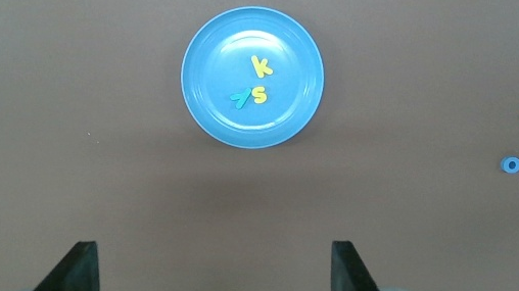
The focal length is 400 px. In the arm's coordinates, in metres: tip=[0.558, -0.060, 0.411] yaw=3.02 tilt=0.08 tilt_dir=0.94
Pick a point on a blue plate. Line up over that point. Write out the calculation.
Blue plate: pixel (213, 50)
Spot straight below the gripper: (245, 99)
Offset right in the image ≈ -0.044 m
Offset up in the image ≈ 0.070 m
Image right, in the arm's axes = (cos(yaw), sin(yaw)) = (cos(3.02), sin(3.02)) = (-0.993, 0.121)
Image up, in the arm's axes = (-sin(yaw), cos(yaw)) = (-0.121, -0.993)
Move = offset right × image right + offset up × image up = -0.044 × (-0.993, 0.121) + 0.070 × (-0.121, -0.993) = (0.035, -0.075) m
New position = tip + move = (0.558, -0.060) + (0.035, -0.075) = (0.593, -0.135) m
Distance to move = √(0.035² + (-0.075)²) = 0.083 m
Lined up already (within 0.02 m)? 0.083 ≥ 0.02, so no
